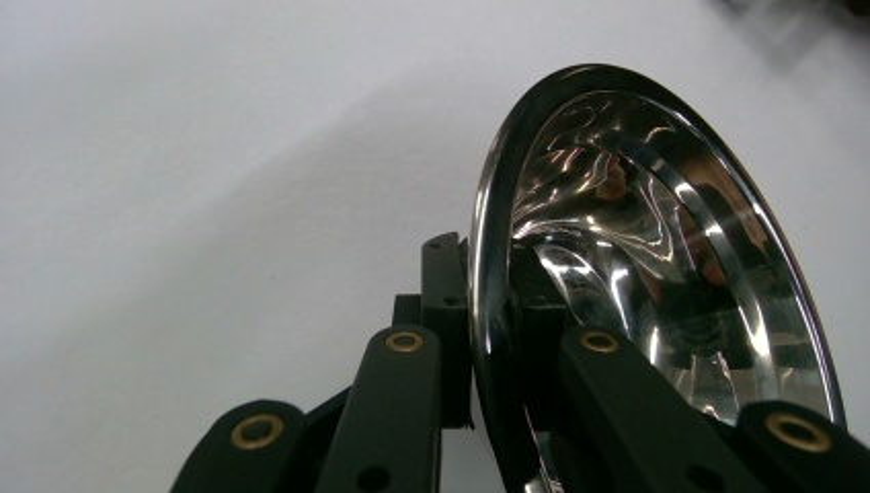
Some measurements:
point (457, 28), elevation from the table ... 0 centimeters
